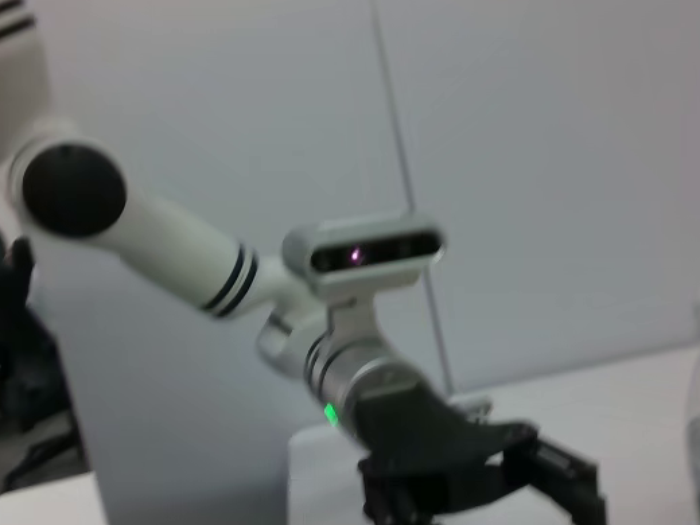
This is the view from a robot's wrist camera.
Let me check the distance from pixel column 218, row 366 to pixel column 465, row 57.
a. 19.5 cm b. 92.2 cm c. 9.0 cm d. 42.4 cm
d.

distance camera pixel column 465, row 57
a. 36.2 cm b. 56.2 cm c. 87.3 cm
c.

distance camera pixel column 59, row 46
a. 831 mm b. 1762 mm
a.

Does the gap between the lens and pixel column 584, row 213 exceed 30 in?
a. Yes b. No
a.

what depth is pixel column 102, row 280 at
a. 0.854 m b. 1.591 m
a.

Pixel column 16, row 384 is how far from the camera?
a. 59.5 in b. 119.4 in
b.

